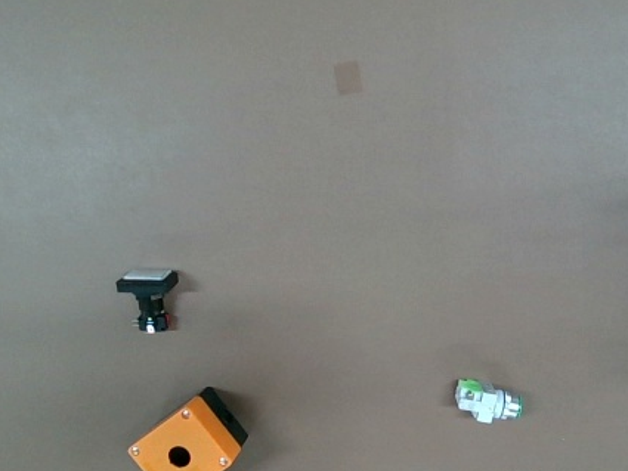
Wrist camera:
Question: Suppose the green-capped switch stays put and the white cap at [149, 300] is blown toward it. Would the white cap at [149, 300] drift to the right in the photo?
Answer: Yes

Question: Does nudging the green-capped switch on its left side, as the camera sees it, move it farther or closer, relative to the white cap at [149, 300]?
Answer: Farther

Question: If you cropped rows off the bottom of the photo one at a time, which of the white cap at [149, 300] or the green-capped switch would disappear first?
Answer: The green-capped switch

